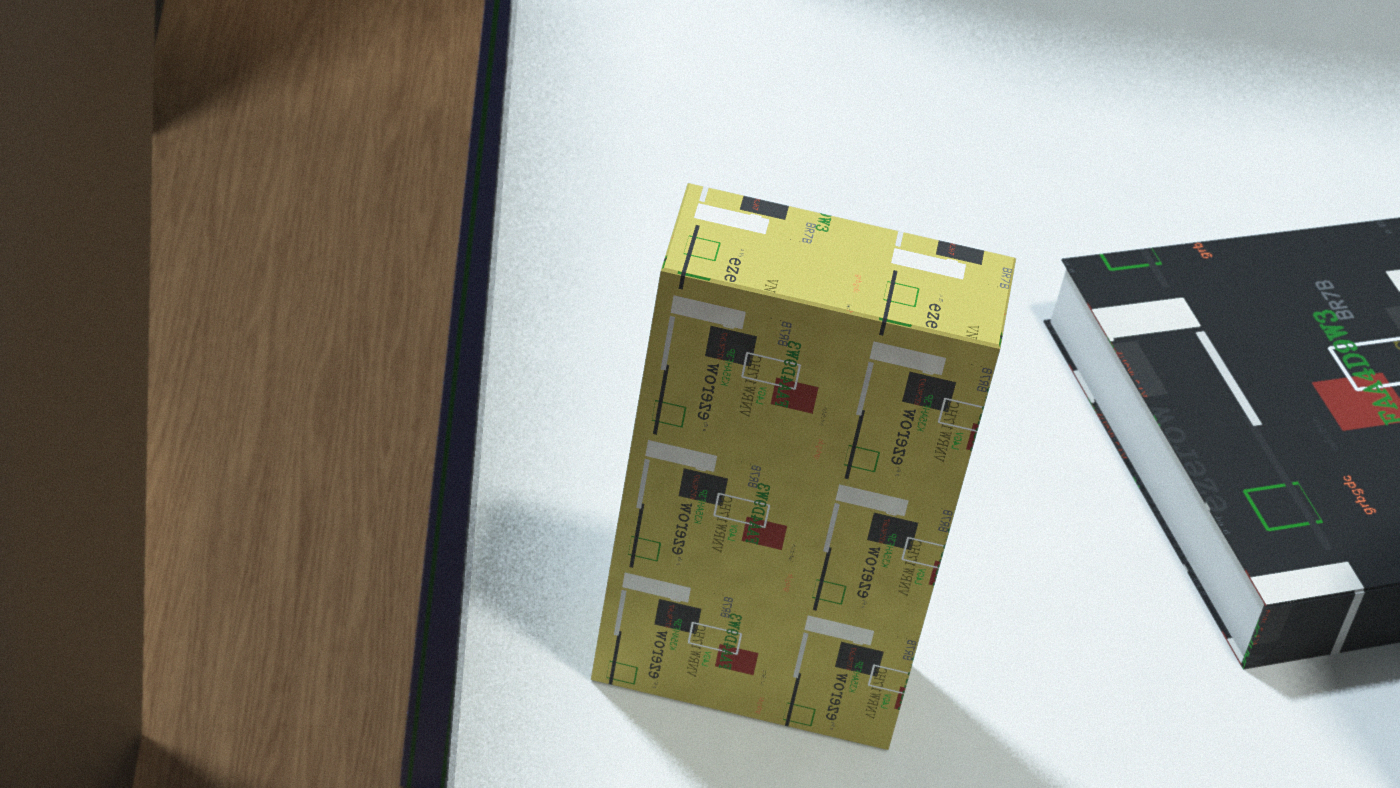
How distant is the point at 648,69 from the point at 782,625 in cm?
32.9

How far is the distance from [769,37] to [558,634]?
33.2cm

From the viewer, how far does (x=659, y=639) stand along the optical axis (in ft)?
3.074

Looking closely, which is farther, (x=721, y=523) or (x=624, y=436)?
(x=624, y=436)

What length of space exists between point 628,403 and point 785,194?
0.133 metres

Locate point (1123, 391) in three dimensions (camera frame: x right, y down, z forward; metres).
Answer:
(0.146, -0.001, 1.059)

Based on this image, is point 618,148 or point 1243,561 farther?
point 618,148

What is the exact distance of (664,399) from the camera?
2.854ft

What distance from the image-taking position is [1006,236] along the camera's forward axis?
1.141 meters

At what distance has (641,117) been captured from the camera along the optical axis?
1.162m

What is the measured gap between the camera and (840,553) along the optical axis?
0.898m

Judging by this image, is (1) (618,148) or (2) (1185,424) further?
(1) (618,148)

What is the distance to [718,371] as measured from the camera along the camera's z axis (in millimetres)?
859

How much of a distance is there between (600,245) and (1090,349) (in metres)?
0.179

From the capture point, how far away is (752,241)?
0.851 metres

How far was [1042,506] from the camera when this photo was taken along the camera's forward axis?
1040 mm

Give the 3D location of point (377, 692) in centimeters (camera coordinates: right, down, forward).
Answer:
(-18.1, 16.8, 172.4)
